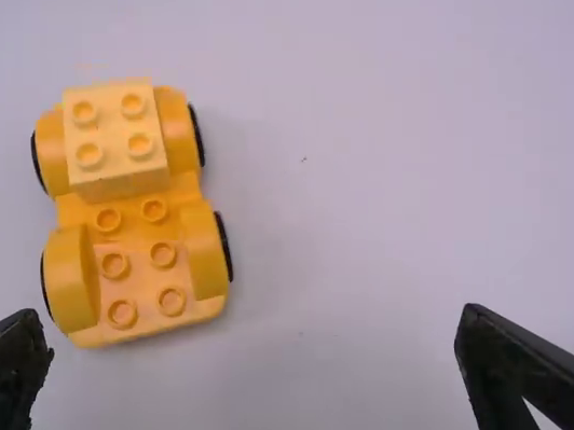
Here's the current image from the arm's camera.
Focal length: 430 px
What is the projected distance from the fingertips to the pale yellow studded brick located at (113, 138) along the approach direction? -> 2.5 in
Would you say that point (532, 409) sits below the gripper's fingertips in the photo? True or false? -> true
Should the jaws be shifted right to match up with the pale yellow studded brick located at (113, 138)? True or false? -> false
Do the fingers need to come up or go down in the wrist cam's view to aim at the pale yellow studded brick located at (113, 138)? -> up
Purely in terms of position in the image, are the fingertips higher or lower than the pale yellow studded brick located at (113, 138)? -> lower
